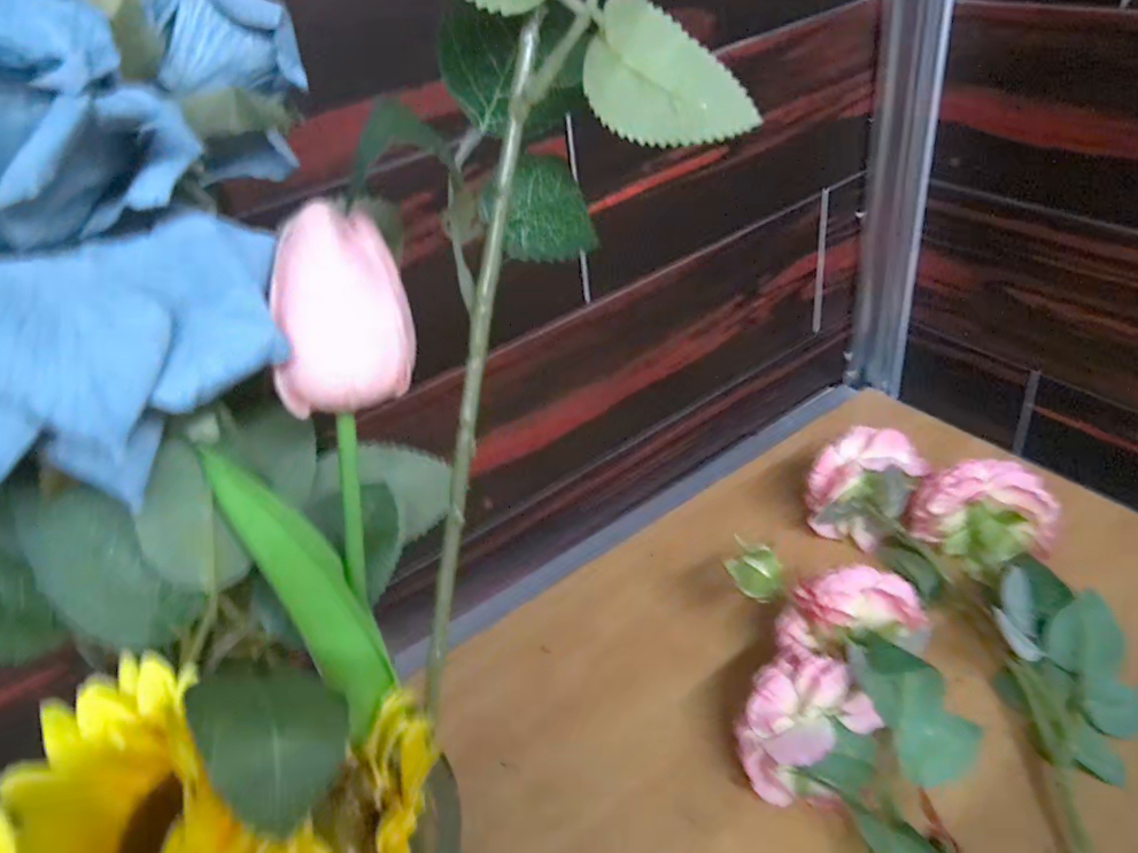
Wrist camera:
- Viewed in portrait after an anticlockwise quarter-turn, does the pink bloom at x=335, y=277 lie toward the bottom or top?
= bottom
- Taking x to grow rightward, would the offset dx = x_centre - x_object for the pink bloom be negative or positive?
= positive
